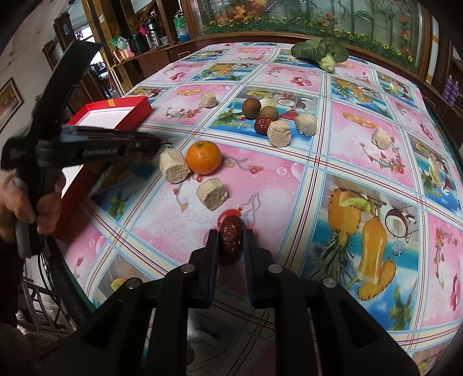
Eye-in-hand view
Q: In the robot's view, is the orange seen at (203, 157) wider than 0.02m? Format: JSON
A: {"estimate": true}
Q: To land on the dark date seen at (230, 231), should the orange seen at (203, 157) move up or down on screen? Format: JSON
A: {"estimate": "down"}
